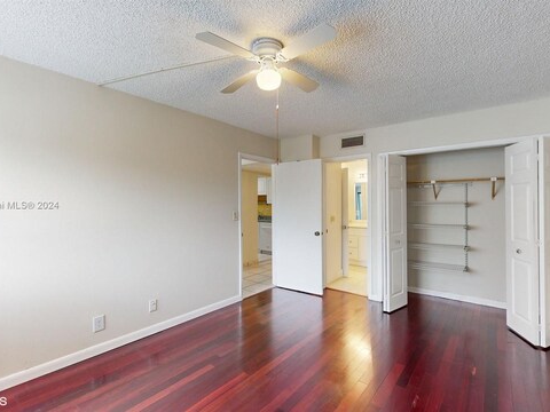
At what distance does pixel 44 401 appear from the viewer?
2085 millimetres

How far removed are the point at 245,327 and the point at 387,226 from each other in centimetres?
205

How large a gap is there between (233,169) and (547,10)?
3.19 metres

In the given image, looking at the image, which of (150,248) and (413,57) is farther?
(150,248)

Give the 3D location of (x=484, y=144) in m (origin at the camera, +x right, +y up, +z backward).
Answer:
(2.34, 0.69, -3.35)

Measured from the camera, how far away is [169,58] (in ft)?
7.27

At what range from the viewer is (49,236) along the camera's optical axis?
2.42 m

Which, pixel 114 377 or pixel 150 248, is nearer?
pixel 114 377

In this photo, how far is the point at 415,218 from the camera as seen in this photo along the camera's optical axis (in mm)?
4359

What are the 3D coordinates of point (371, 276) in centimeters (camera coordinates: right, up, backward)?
(134, -97, -414)

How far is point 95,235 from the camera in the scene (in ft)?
8.85

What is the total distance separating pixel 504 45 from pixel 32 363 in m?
4.10

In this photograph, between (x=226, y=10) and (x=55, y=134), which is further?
(x=55, y=134)

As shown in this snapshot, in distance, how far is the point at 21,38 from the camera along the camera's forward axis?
1959 millimetres

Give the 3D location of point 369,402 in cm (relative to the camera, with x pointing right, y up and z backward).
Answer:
(63, -132, -201)

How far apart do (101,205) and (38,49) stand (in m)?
1.25

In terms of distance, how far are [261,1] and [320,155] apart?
3168mm

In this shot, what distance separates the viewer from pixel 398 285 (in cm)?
379

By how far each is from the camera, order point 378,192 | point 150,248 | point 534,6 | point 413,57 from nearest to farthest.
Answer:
point 534,6, point 413,57, point 150,248, point 378,192

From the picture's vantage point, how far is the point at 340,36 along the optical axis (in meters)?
1.90

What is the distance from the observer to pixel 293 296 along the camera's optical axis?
4.31 metres

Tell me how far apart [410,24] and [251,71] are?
108 cm

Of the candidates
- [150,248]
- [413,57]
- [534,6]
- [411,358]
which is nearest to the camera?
[534,6]
